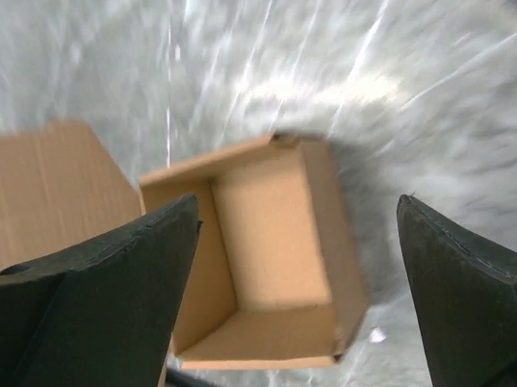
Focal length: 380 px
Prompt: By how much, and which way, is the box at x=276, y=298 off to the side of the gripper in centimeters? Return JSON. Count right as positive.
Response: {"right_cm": -1.8}

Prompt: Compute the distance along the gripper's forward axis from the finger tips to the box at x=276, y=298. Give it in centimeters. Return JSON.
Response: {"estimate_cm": 1.1}

